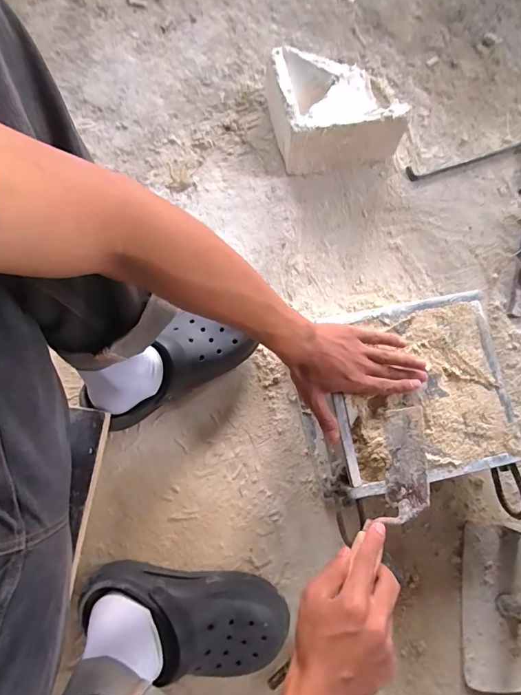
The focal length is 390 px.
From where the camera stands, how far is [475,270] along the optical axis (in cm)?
67.5

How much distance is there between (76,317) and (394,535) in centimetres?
52.7

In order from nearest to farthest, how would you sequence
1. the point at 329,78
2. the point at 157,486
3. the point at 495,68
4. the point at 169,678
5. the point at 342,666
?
1. the point at 342,666
2. the point at 169,678
3. the point at 157,486
4. the point at 329,78
5. the point at 495,68

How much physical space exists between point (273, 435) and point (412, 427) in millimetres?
232

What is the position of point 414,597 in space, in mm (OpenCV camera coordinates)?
(226, 368, 562)

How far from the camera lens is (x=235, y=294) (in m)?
0.33

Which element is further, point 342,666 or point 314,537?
point 314,537

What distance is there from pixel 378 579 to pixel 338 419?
0.17m

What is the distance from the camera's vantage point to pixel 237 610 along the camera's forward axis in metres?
0.50

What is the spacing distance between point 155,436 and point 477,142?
2.540 feet

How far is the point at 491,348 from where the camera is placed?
0.51m

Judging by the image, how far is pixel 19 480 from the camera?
1.099ft

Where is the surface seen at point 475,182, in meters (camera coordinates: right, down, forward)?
(0.393, -0.301, 0.707)

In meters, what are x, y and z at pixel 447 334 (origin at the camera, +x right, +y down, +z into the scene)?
(0.249, -0.016, 0.512)

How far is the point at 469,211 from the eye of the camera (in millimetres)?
695

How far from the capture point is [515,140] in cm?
72.3

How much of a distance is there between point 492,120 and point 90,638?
1.04 meters

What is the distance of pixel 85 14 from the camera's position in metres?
0.74

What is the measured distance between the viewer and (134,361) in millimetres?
464

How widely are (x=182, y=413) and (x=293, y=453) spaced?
0.18 metres

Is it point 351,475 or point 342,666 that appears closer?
point 342,666

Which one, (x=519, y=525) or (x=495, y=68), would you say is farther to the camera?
(x=495, y=68)

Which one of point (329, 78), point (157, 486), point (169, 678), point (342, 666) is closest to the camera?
point (342, 666)
